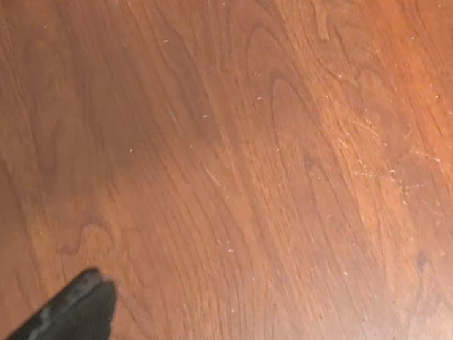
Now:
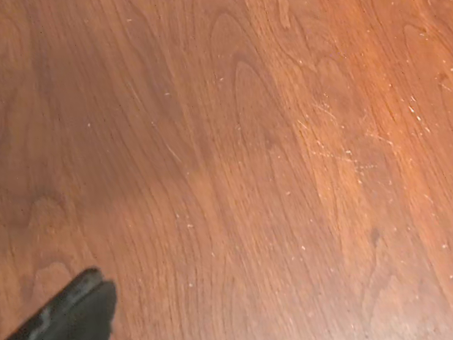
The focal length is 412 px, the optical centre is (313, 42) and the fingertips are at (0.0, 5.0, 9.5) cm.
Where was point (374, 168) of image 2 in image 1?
[421, 188]
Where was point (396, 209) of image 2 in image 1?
[444, 232]
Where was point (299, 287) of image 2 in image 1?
[342, 313]
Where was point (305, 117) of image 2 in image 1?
[346, 135]
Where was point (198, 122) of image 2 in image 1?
[235, 144]
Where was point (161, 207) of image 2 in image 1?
[203, 232]
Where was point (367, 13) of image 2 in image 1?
[411, 18]
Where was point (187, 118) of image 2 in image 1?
[225, 141]
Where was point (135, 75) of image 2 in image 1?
[173, 98]
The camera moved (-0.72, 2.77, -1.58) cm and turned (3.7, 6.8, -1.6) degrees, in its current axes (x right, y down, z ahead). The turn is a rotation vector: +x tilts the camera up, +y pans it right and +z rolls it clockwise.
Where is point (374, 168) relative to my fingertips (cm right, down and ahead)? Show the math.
Same point in image 1: (421, 188)
Lens distortion: small
Corrected for the turn = (421, 188) rotated by (-3.7, -6.8, 1.6) degrees = (368, 217)
Shift in y = 217 - 168 = 49 px
Pixels from centre = 217 - 42 = 175 px
Depth = (focal length * move down - pixels from centre * move ahead) / shift = (412 * 2.77 - 175 * (-1.58)) / 49 = (1141.24 - (-276.5)) / 49 = 1417.74 / 49 = 28.9 cm
Right of the camera ≈ 4.3 cm
Down from the camera ≈ 8.3 cm
From the fingertips = (right, down, depth) - fingertips = (4.3, 8.3, 28.9) - (0.0, 5.0, 9.5) = (4.3, 3.3, 19.4) cm
Would closing now pinch that exact spot? no
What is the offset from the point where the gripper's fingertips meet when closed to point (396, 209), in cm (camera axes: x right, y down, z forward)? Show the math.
Same point in image 1: (444, 232)
Lens distortion: small
Corrected for the turn = (444, 232) rotated by (-3.7, -6.8, 1.6) degrees = (390, 262)
Shift in y = 262 - 209 = 53 px
Pixels from centre = 262 - 42 = 220 px
Depth = (focal length * move down - pixels from centre * move ahead) / shift = (412 * 2.77 - 220 * (-1.58)) / 53 = (1141.24 - (-347.6)) / 53 = 1488.84 / 53 = 28.1 cm
Right of the camera ≈ 5.7 cm
Down from the camera ≈ 10.7 cm
From the fingertips = (right, down, depth) - fingertips = (5.7, 10.7, 28.1) - (0.0, 5.0, 9.5) = (5.7, 5.7, 18.6) cm
Would closing now pinch that exact spot? no
